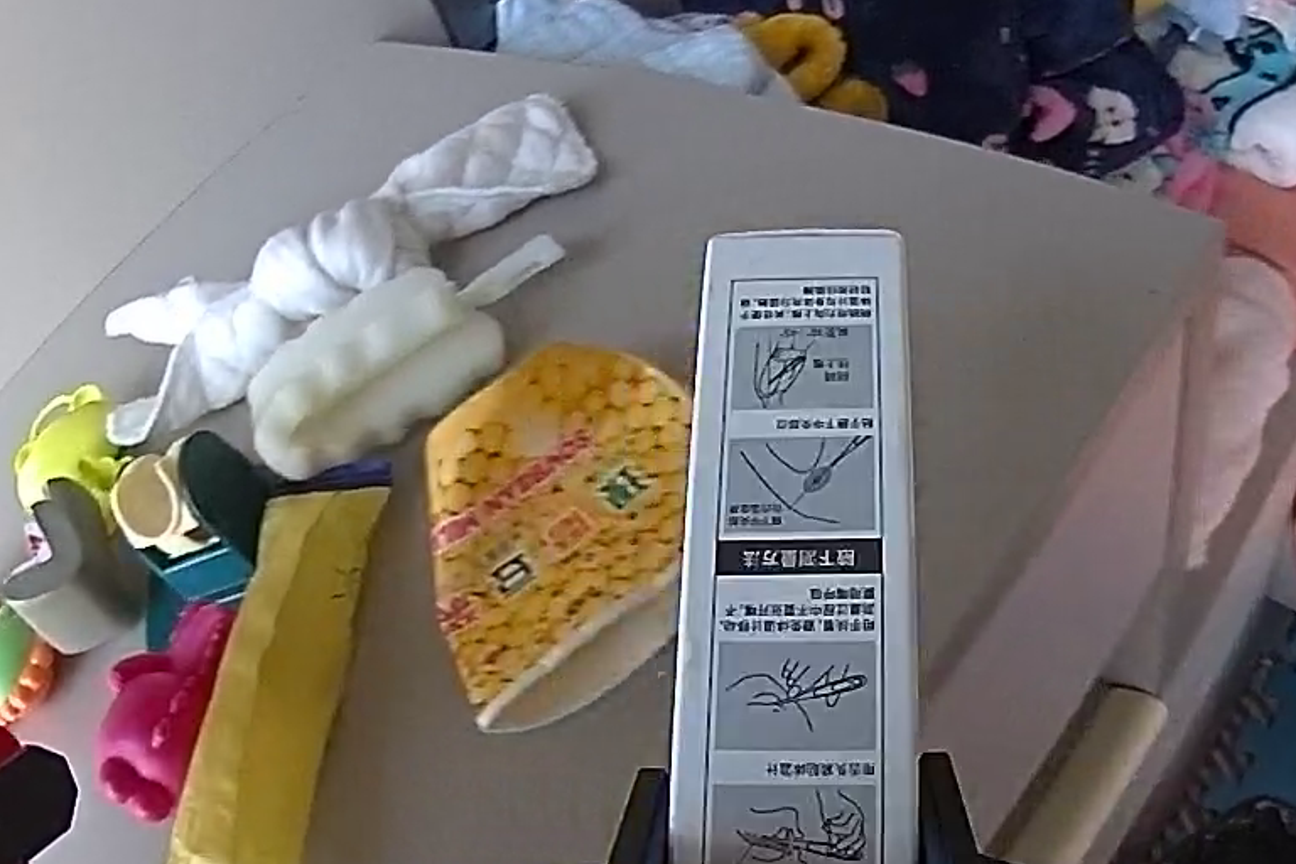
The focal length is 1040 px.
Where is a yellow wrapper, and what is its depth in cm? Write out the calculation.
Location: (562, 473)
Endpoints: (557, 345), (557, 718)
Size in pixels = 718 - 345 = 373 px
Real size ≈ 9.4 cm
Depth = focal length * real size / size in pixels = 1040 * 9.4 / 373 = 26.2 cm
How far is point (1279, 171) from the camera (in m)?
0.642
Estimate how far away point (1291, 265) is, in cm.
63.1
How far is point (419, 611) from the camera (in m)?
0.279
